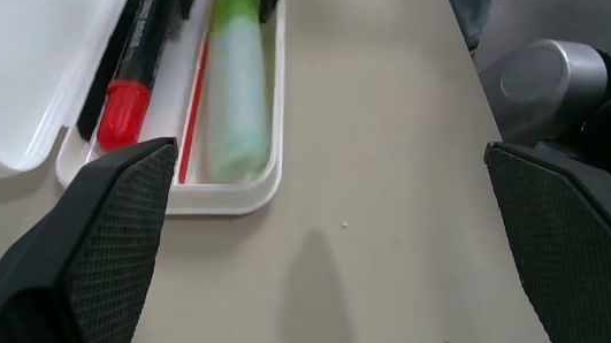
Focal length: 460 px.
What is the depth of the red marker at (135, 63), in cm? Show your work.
True size ≈ 1.6 cm
Opposite edges: (121, 60), (157, 69)
Size in pixels = √((157 − 121)² + (69 − 60)²) = 37 px
Depth = focal length × true size ÷ size in pixels = 460 × 1.6 ÷ 37 = 19.9 cm
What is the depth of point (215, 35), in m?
0.23
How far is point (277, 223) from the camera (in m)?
0.17
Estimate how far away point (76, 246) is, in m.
0.06
